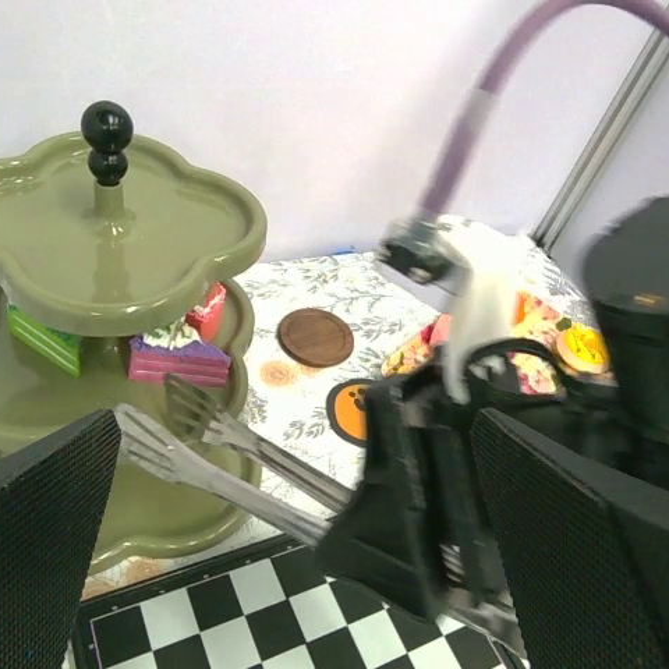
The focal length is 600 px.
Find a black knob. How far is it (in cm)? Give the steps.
Pixel: (109, 128)
Edges: (107, 102), (107, 186)
Size in the image = 186 - 102 = 84 px
Real size ~ 4.9 cm
Distance = focal length * real size / size in the image = 600 * 4.9 / 84 = 35.0 cm
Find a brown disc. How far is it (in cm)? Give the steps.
Pixel: (314, 333)
Edges: (279, 329), (352, 347)
Size in the image = sqrt((352 - 279)**2 + (347 - 329)**2) = 75 px
Real size ~ 8.7 cm
Distance = focal length * real size / size in the image = 600 * 8.7 / 75 = 69.6 cm
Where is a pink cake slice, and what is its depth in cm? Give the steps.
Pixel: (198, 363)
Edges: (130, 358), (229, 365)
Size in the image = sqrt((229 - 130)**2 + (365 - 358)**2) = 99 px
Real size ~ 7.0 cm
Distance = focal length * real size / size in the image = 600 * 7.0 / 99 = 42.4 cm
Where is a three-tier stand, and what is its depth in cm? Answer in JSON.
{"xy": [96, 229], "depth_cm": 38.0}
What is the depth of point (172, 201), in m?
0.42
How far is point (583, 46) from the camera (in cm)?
73.2
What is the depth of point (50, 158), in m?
0.42
